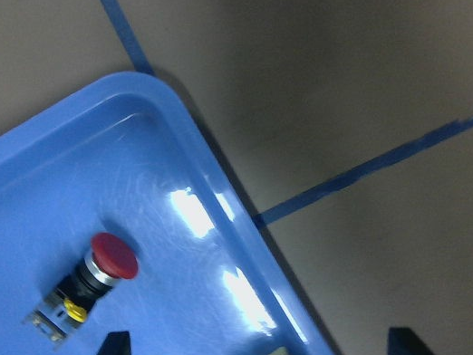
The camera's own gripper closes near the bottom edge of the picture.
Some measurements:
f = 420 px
To center the gripper on the red cap at x=115, y=258, go left or right? Left
If the gripper moves 3 inches in the direction it points, is it still short of the red cap at x=115, y=258, or not? Yes
